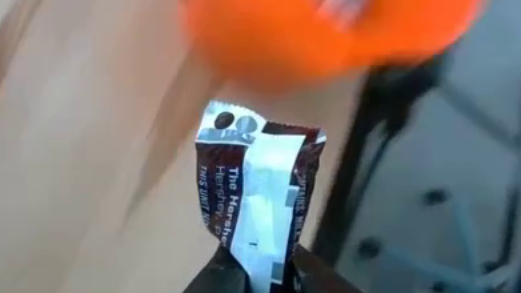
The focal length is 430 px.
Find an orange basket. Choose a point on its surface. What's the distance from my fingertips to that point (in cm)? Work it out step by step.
Where the fingertips would meet: at (262, 267), depth ≈ 11.0 cm
Orange basket: at (268, 40), depth ≈ 21.4 cm
Ahead = object depth − fingertip depth = 21.4 − 11.0 = 10.4 cm
Right of the fingertips ≈ 1.3 cm
Down from the fingertips ≈ -9.4 cm
Total distance = √(ahead² + right² + down²) = √(10.4² + 1.3² + (-9.4)²) = 14.1 cm
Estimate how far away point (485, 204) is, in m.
1.83
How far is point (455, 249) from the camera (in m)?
1.69
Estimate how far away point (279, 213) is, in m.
0.09
